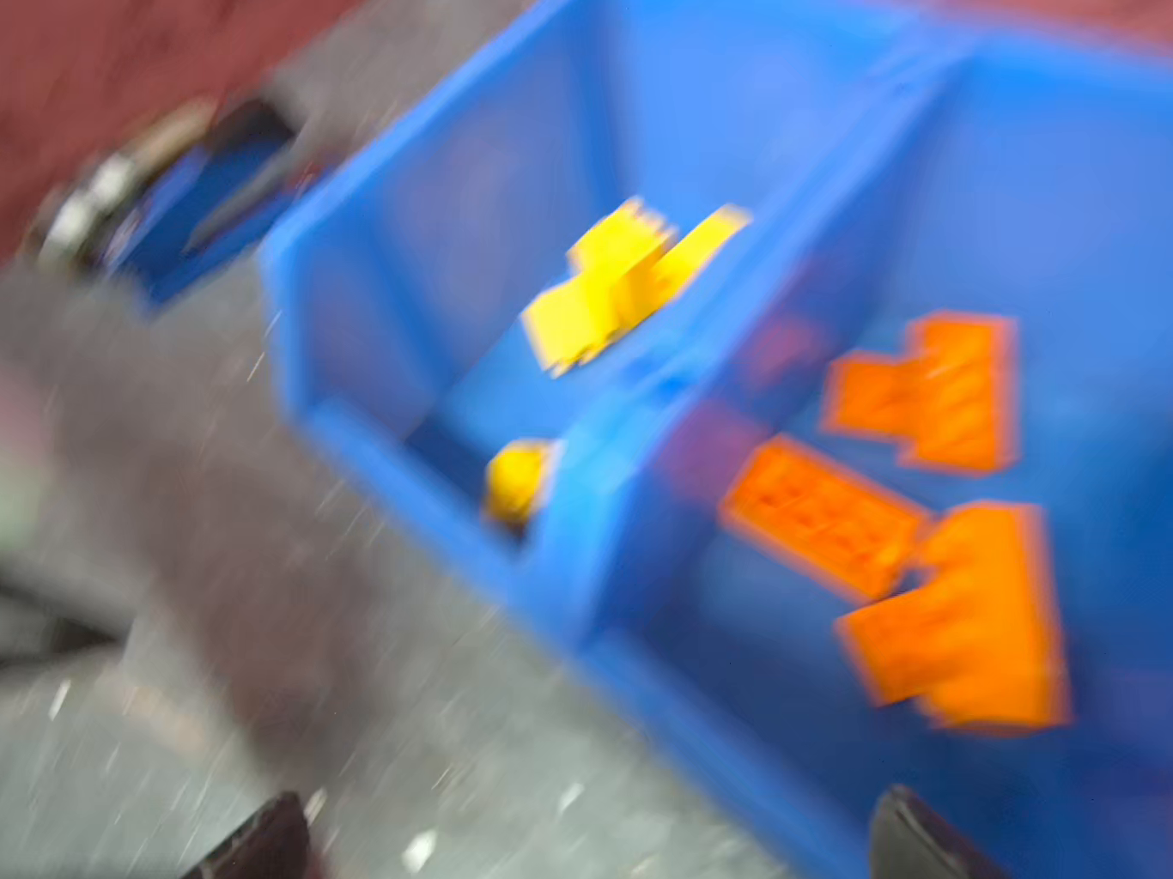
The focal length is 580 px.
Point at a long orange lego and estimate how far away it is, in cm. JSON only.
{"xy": [798, 506], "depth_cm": 22.5}
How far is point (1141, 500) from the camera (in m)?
0.223
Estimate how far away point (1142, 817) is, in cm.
13.2
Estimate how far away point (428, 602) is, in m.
0.260
